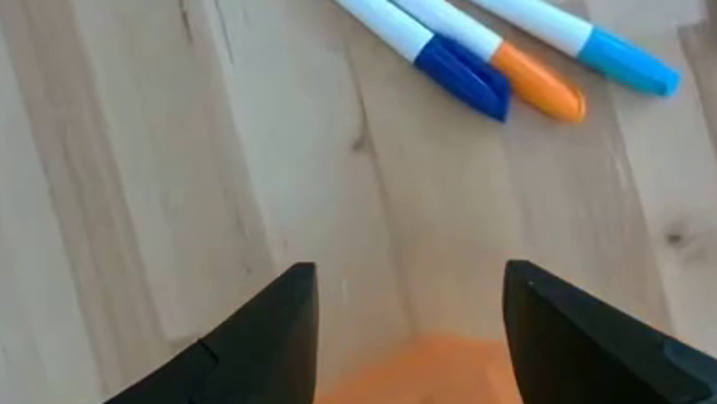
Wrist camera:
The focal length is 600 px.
Between the spot at x=712, y=314 and the spot at x=146, y=393, the nearer to the camera turns out to be the spot at x=146, y=393.
Seen from the camera, the spot at x=139, y=344 lies further off than the spot at x=631, y=342 by about 138 mm.
Measured from the camera, the spot at x=588, y=122 is 215 mm away.
Looking through the camera, the spot at x=8, y=35 is about 210 mm away.
The spot at x=498, y=74 appears at a camera distance of 204 mm.
The spot at x=139, y=344 lies at a distance from the spot at x=8, y=35 of about 117 mm.
From the spot at x=712, y=314 to the spot at x=146, y=393 it is 217 mm.
